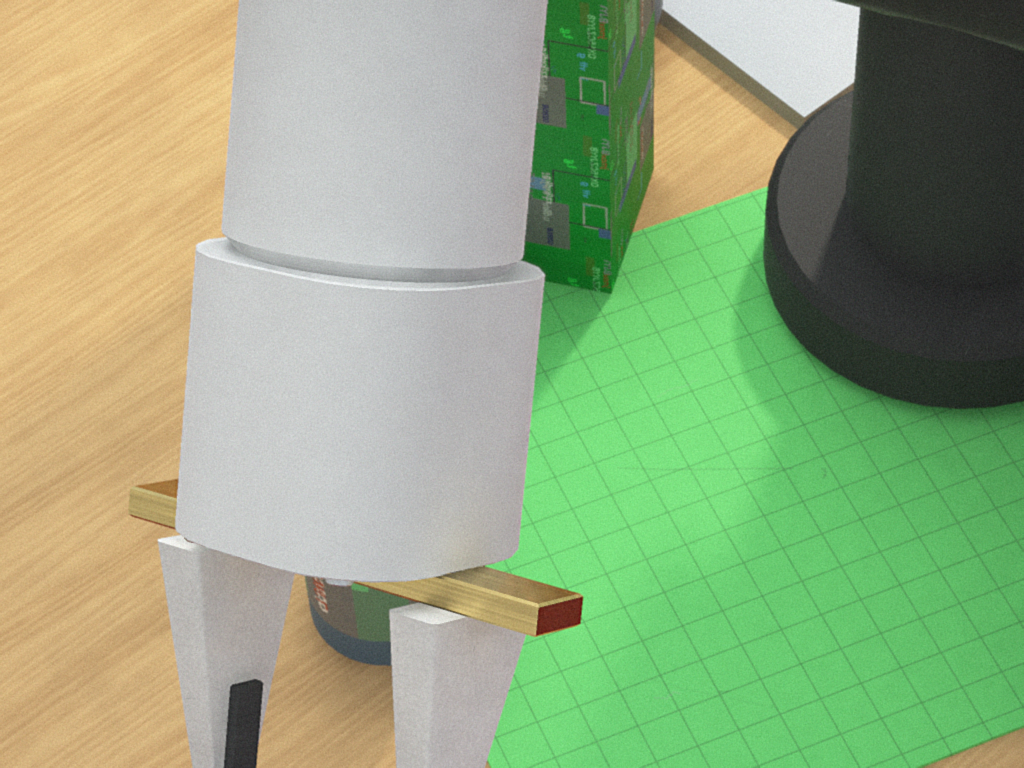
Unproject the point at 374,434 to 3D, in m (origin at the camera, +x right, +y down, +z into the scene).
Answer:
(-0.024, 0.009, 0.525)

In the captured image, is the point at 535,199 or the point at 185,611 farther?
the point at 535,199

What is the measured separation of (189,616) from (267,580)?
18mm

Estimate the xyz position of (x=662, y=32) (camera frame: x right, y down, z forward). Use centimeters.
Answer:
(5.9, -13.8, 120.1)

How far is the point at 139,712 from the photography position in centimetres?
101.8

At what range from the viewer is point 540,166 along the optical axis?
107.2 centimetres

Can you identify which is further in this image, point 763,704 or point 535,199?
point 535,199

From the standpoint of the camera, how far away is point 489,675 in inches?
21.57

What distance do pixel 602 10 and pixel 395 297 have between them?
496mm

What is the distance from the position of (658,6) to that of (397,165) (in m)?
0.657

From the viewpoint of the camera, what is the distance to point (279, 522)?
0.531 metres

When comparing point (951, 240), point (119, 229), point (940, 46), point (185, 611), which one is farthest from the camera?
point (119, 229)

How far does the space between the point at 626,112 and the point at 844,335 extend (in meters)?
0.109

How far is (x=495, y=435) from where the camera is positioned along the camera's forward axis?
544mm

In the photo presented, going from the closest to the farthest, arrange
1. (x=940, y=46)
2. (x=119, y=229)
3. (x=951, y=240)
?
(x=940, y=46) < (x=951, y=240) < (x=119, y=229)

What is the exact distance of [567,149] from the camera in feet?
3.482

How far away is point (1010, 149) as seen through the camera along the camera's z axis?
39.88 inches

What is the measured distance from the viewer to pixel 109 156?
1.171 meters

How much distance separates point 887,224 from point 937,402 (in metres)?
0.066

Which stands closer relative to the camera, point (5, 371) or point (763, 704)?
point (763, 704)

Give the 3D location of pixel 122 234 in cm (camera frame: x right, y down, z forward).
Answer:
(-14.6, -5.6, 114.7)

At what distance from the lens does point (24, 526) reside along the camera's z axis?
106.6 centimetres

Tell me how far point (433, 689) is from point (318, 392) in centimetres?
5.7
